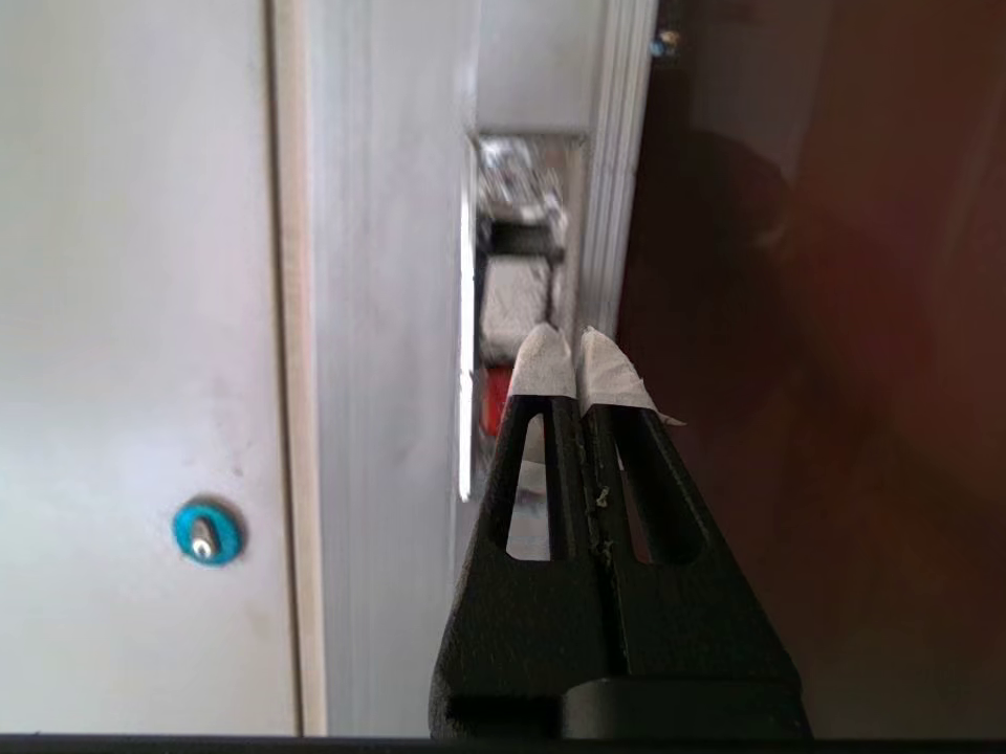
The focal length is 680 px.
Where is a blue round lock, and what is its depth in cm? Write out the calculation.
Position in the image: (206, 532)
Endpoints: (186, 504), (229, 561)
Span in pixels = √((229 - 186)² + (561 - 504)²) = 71 px
Actual span ≈ 3.1 cm
Depth = focal length × actual span / span in pixels = 680 × 3.1 / 71 = 29.7 cm
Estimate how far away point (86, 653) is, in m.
0.34
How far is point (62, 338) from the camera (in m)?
0.28
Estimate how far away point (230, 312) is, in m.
0.26
